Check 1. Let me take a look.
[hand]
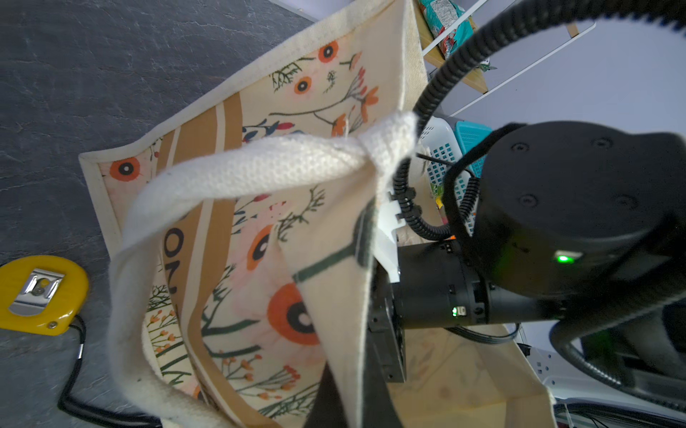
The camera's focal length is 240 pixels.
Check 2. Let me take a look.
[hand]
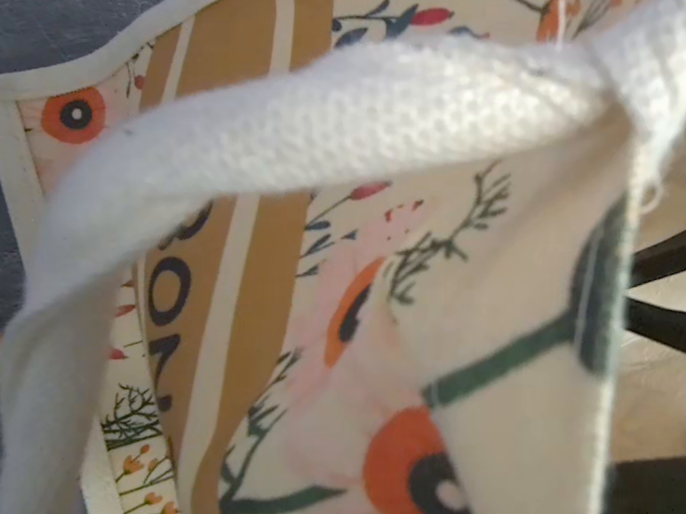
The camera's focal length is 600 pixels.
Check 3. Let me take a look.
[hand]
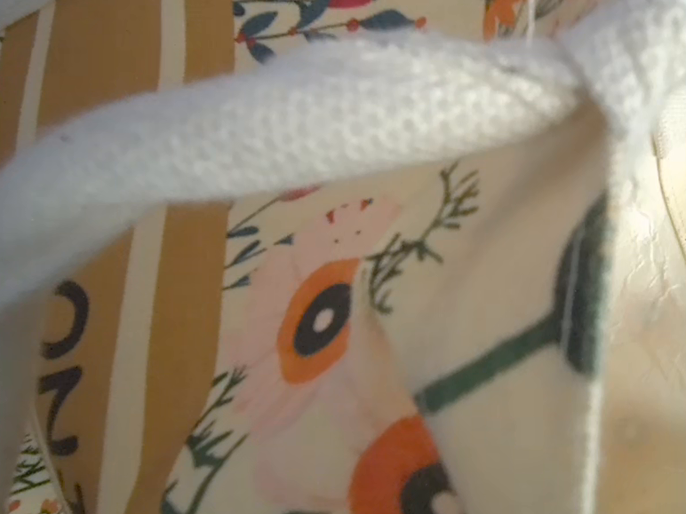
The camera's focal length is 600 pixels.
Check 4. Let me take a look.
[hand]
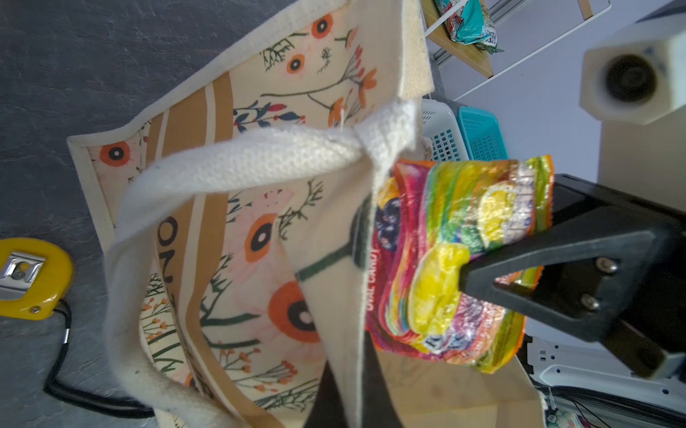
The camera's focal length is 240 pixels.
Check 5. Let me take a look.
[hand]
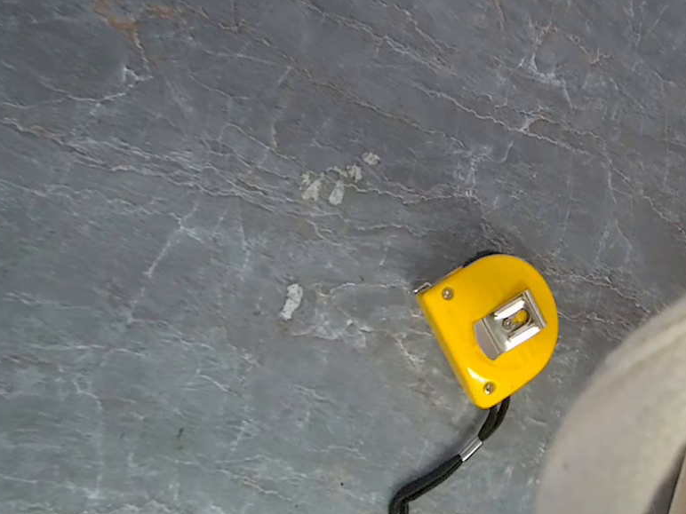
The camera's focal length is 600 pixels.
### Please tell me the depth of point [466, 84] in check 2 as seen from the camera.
Around 6.6 centimeters.

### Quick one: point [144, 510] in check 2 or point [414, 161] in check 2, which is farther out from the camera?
Point [144, 510] in check 2 sits farther back.

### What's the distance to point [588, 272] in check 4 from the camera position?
About 11.6 centimeters from the camera.

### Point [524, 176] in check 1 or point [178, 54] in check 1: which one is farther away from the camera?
point [178, 54] in check 1

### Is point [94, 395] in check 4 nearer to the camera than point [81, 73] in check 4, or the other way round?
Should be point [94, 395] in check 4.

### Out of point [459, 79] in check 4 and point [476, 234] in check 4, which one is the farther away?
Point [459, 79] in check 4 is further.

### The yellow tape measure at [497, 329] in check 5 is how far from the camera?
26.2 centimeters or so.

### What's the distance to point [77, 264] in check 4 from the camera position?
Depth: 22.1 centimeters.

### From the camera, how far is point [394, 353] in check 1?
It's roughly 14.8 centimeters from the lens.

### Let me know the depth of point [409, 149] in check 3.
About 6.0 centimeters from the camera.

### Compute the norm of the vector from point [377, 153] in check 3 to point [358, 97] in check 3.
Just about 0.5 centimeters.

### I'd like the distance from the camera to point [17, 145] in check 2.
Roughly 32.8 centimeters.

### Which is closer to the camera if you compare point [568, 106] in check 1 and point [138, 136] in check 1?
That would be point [138, 136] in check 1.

